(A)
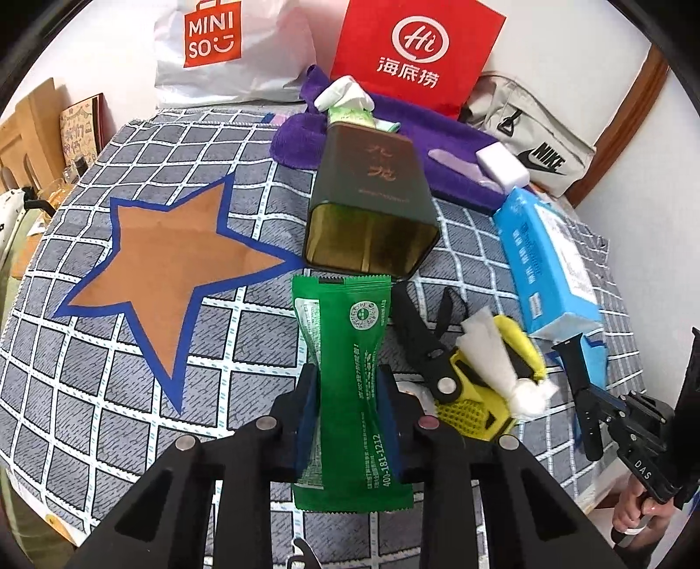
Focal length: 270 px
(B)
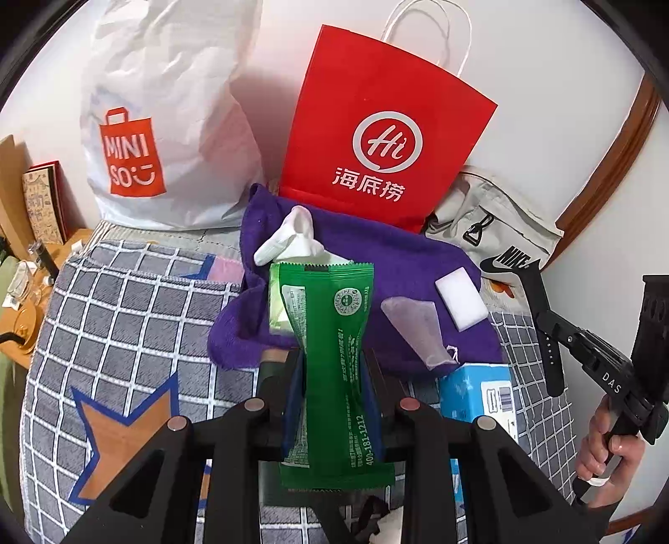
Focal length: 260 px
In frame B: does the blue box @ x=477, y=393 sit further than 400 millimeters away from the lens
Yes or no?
No
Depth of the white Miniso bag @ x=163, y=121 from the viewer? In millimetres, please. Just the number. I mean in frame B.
146
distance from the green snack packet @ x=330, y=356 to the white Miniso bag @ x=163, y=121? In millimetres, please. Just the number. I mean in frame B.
224
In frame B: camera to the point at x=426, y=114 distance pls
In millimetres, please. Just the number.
228
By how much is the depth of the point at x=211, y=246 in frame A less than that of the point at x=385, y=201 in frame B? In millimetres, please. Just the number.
161
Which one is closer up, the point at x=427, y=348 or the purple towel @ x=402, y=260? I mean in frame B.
point at x=427, y=348
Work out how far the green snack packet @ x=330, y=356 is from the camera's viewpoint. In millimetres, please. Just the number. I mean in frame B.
117
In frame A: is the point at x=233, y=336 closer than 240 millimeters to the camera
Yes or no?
Yes
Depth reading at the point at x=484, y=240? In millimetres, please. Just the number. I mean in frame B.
376
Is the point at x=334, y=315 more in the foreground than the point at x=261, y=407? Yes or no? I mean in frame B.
No
